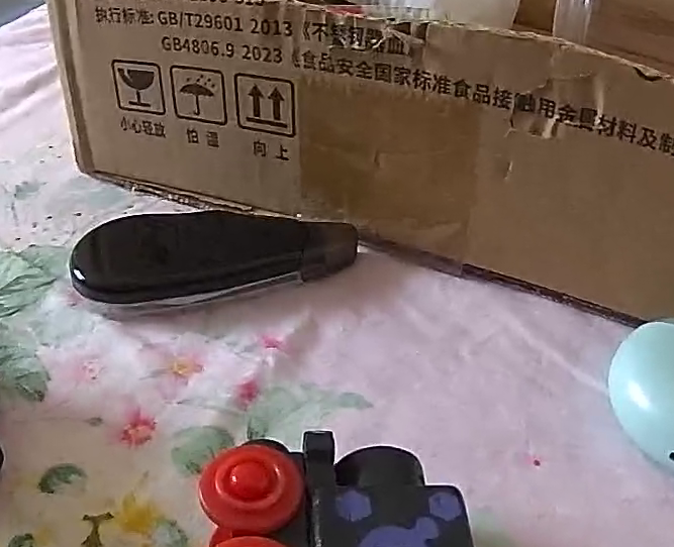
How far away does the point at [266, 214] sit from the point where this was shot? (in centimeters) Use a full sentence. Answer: The point at [266, 214] sits 25.0 centimeters from the camera.
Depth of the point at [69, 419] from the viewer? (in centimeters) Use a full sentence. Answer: In camera coordinates, the point at [69, 419] has a depth of 18.1 centimeters.
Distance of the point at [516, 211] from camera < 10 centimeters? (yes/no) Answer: no
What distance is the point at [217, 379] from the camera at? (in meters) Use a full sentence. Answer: From the viewpoint of this photo, the point at [217, 379] is 0.194 meters away.
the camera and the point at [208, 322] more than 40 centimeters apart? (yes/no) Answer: no
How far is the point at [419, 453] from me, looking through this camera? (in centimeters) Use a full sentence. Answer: Relative to the camera, the point at [419, 453] sits at a depth of 17.7 centimeters.
